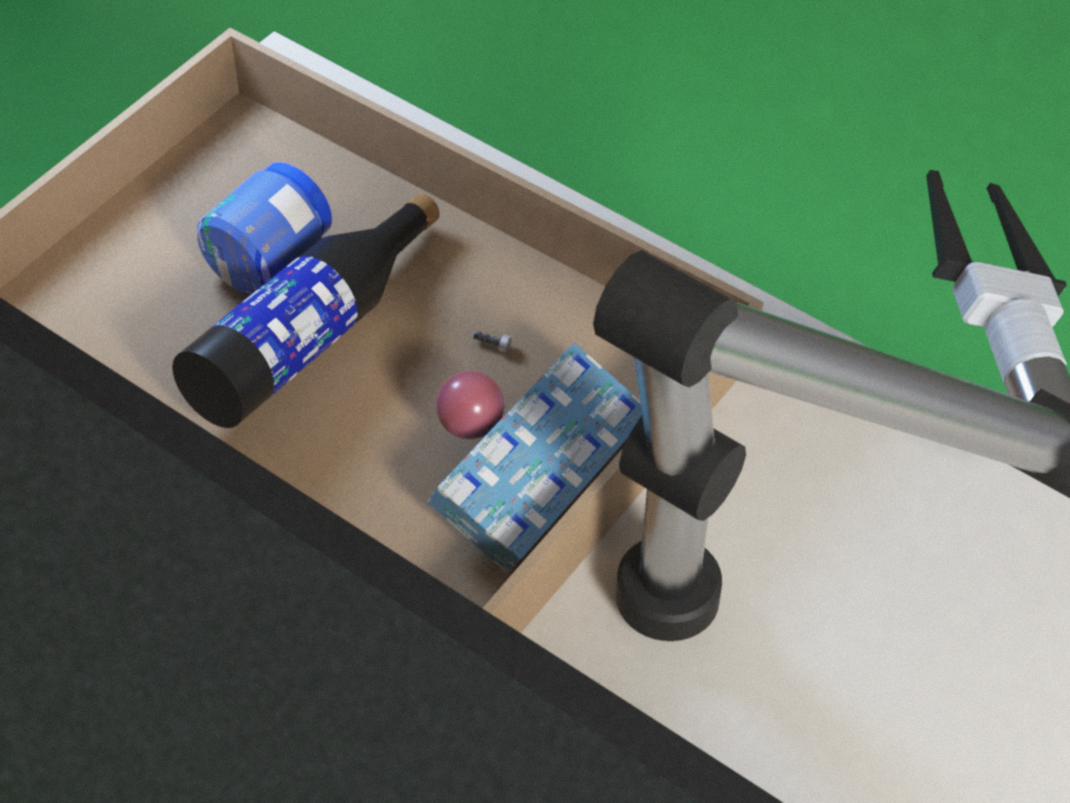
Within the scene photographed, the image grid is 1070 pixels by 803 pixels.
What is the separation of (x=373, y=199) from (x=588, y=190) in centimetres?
103.1

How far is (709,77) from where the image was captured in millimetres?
2962

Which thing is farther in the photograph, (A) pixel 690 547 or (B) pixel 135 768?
(A) pixel 690 547

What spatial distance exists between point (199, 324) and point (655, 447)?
21.35 inches

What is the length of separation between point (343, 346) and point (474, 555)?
25.1 centimetres

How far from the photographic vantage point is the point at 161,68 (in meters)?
2.966

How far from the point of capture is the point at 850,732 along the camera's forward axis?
1.456 m

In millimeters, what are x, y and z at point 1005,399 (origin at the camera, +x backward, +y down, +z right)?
(-1376, -2, 336)

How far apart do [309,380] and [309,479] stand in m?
0.107

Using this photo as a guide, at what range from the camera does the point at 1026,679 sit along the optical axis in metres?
1.486

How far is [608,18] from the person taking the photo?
304.8 cm

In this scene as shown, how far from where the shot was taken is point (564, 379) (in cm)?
159.4

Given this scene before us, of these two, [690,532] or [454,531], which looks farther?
[454,531]

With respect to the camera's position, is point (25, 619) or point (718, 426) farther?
point (718, 426)

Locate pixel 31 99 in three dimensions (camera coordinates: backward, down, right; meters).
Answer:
(-2.919, -0.458, -0.763)

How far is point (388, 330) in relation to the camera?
1703 millimetres

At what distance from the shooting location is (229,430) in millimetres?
1631
